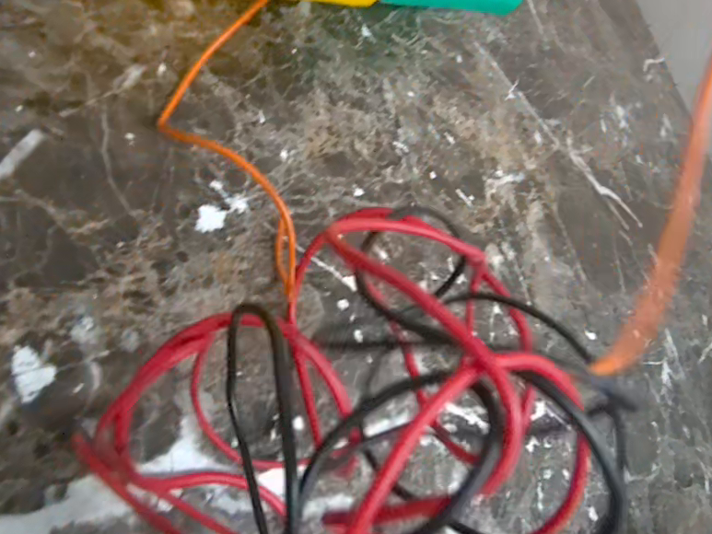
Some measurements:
Need depth of the point at (10, 435) from the camera. Use centimetres. Answer: Approx. 11.7 centimetres.
Roughly how much farther back than the point at (500, 77) is the point at (643, 74), in centimetres? Answer: Approx. 22.5 centimetres.
I'm wondering how far the point at (317, 6) is from the point at (10, 435). Use centimetres. Answer: Approx. 18.5 centimetres.
Say whether the point at (295, 95) is located less than 10 centimetres from the camera that shot this. Answer: No.
